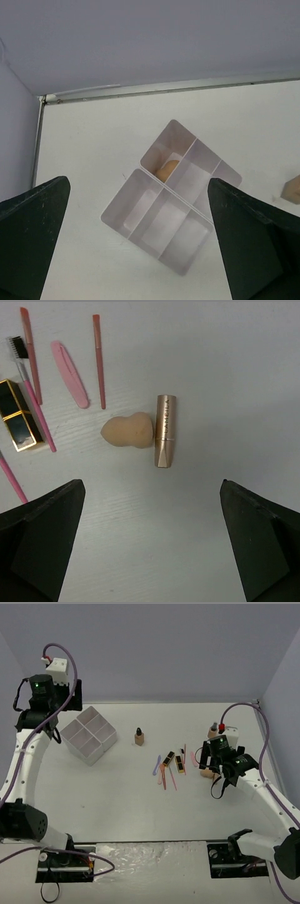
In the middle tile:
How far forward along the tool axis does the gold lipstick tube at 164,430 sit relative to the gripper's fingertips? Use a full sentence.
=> The approach depth from the fingertips to the gold lipstick tube at 164,430 is about 11.0 cm.
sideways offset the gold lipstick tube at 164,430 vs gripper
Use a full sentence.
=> The side-to-side move that centers the gripper on the gold lipstick tube at 164,430 is 1.4 cm right.
